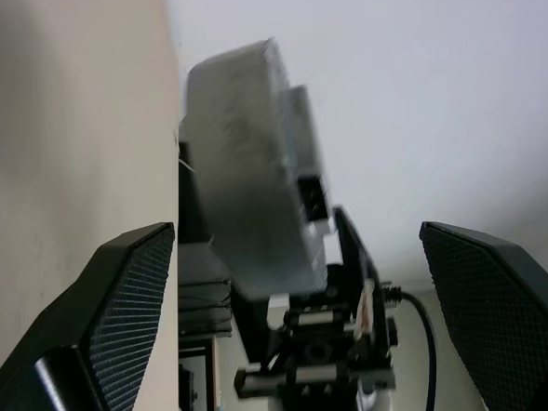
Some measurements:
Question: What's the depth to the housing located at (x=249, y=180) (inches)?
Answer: 3.6 inches

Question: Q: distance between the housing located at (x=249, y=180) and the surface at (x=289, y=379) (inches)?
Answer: 4.5 inches

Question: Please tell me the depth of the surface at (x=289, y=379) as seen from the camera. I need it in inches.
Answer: 6.5 inches

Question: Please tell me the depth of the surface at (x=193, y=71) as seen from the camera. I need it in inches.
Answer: 3.8 inches

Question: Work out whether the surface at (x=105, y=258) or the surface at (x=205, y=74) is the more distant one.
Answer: the surface at (x=205, y=74)

